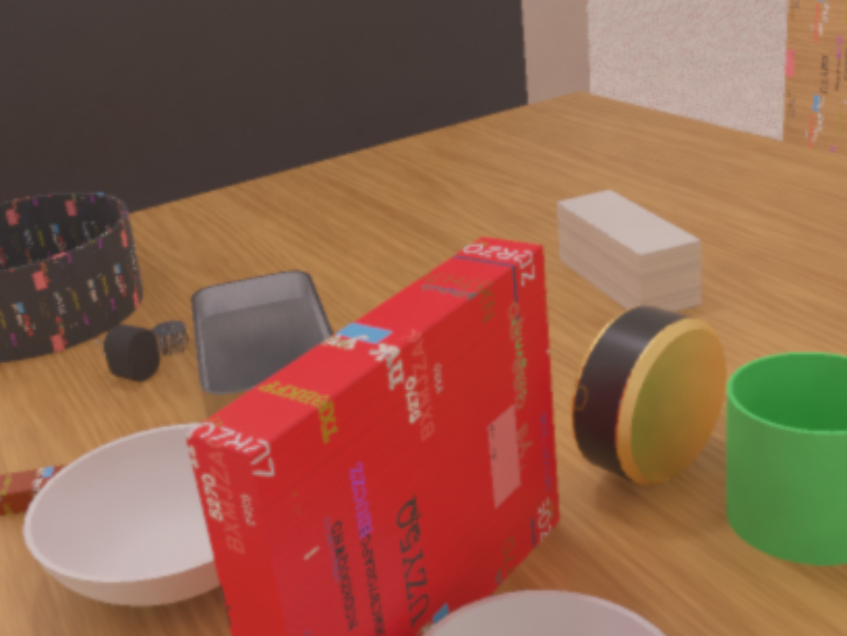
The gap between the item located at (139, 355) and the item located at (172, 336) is 1.6 centimeters.
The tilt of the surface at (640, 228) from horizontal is 0 degrees.
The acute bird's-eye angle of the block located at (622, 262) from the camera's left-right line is 71 degrees.
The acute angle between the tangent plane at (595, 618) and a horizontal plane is 60 degrees.
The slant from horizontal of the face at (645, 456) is 89 degrees.
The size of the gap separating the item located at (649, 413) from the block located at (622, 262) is 12.8 centimeters.
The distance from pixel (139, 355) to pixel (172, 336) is 4.1 centimeters.
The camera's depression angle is 25 degrees.
